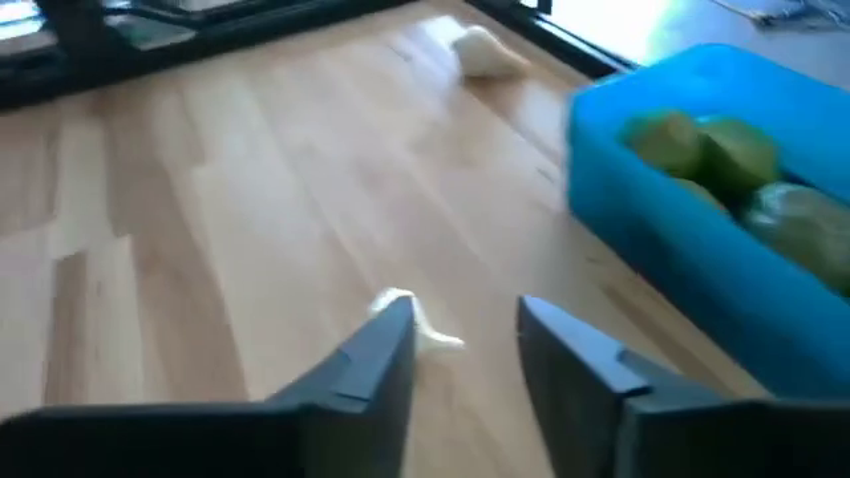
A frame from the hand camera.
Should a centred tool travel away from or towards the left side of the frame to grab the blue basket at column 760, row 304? away from
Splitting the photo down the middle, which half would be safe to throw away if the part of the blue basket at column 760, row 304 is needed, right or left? left
